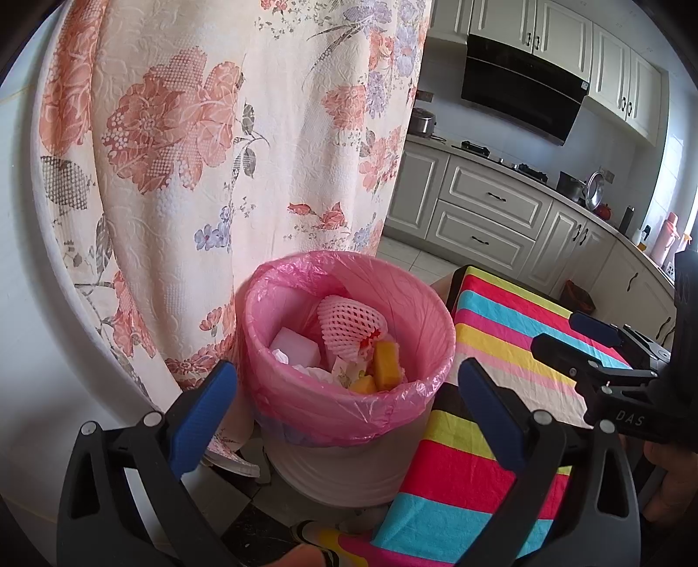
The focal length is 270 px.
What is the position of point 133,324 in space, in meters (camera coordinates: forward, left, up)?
(0.139, 0.144, -0.025)

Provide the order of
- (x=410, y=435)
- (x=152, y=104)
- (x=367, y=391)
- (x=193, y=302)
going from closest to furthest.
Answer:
(x=152, y=104), (x=193, y=302), (x=367, y=391), (x=410, y=435)

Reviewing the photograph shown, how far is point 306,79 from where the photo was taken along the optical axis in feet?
0.746

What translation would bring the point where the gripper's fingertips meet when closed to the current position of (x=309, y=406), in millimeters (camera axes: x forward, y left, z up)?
(77, 31, -65)

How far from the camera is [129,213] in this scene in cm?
12.2

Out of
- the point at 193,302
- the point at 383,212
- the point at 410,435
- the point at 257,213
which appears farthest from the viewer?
the point at 383,212

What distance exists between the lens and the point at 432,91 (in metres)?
1.684

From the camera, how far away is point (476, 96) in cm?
147.5

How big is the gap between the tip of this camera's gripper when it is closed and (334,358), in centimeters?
24.5

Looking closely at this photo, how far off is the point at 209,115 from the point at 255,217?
5.93 inches

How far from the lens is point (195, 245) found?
6.61 inches

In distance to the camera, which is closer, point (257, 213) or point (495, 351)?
point (257, 213)

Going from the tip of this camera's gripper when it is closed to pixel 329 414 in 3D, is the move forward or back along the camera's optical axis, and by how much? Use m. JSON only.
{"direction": "forward", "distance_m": 0.074}

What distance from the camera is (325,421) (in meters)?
0.214

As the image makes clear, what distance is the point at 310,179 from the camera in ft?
1.034

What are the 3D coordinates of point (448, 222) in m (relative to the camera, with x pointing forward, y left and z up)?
(1.707, -0.692, 0.443)

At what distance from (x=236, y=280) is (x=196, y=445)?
0.772ft

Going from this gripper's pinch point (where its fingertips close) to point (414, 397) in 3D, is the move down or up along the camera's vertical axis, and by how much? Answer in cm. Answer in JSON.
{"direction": "down", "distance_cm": 6.0}

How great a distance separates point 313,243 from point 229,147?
22.6 centimetres

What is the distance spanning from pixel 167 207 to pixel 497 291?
573 millimetres

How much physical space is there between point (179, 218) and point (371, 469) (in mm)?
396

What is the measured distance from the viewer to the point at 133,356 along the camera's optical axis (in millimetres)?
132

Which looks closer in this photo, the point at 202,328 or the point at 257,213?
the point at 202,328

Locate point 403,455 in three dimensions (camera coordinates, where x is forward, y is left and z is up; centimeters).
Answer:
(34.9, -8.7, -25.9)

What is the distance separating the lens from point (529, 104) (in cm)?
125.9

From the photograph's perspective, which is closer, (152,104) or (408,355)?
(152,104)

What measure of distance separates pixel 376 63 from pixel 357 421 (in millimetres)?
473
